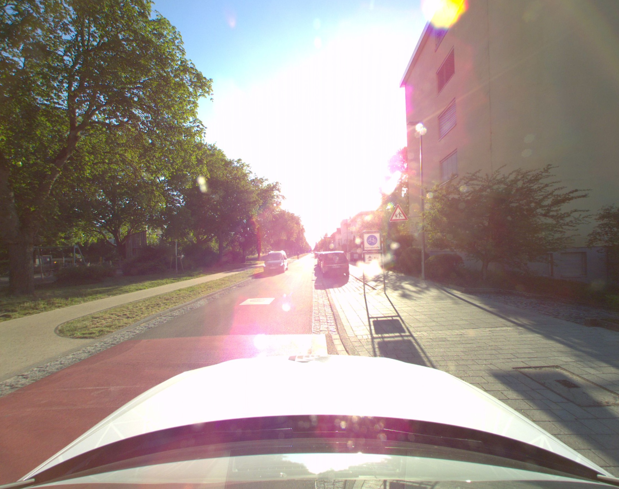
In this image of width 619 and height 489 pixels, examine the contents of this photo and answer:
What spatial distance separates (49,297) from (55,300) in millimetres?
540

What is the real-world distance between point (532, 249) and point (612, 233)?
5.73 meters

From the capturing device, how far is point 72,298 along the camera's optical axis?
366 inches

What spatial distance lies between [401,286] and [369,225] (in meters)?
13.7

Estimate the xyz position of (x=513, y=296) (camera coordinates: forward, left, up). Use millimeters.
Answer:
(7836, -6031, -1530)

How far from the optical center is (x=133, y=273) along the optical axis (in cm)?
1791

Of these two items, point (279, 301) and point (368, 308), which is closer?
point (368, 308)

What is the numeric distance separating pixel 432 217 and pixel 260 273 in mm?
14874

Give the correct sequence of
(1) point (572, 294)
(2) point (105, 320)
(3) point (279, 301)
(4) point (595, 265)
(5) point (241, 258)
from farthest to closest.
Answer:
(5) point (241, 258) > (4) point (595, 265) > (1) point (572, 294) > (3) point (279, 301) > (2) point (105, 320)

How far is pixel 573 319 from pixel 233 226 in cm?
3355

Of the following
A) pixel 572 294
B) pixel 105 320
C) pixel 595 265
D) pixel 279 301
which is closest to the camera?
pixel 105 320

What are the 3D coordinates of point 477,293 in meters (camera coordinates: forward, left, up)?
(8.35, -5.28, -1.54)

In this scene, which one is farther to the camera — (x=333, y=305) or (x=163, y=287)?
(x=163, y=287)

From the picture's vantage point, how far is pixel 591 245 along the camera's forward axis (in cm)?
1131

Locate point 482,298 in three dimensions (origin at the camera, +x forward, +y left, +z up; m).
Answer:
(7.64, -4.98, -1.53)

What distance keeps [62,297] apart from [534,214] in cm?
1716

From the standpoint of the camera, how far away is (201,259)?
89.5 feet

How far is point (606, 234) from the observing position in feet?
32.5

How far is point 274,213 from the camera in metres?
44.5

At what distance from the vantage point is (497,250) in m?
9.29

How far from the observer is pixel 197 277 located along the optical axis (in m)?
18.2

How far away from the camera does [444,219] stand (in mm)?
9905

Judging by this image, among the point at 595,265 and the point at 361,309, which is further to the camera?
the point at 595,265
